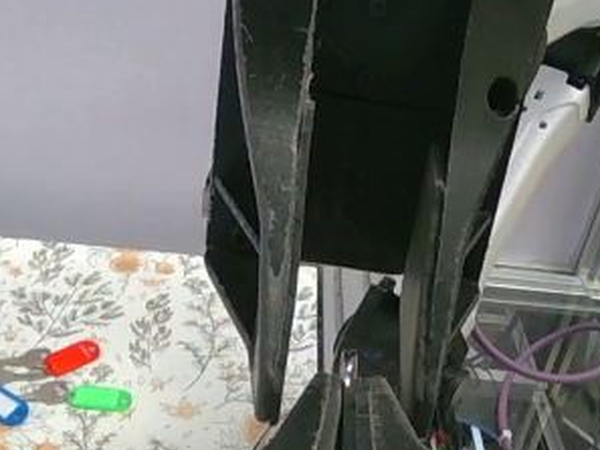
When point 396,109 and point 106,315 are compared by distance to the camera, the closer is point 396,109.
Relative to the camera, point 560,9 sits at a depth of forty-three centimetres.
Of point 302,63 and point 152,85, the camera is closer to point 302,63.
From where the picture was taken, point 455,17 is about twenty centimetres away.
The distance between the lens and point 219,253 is twenty-two centimetres.
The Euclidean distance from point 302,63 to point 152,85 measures sixty-two centimetres.
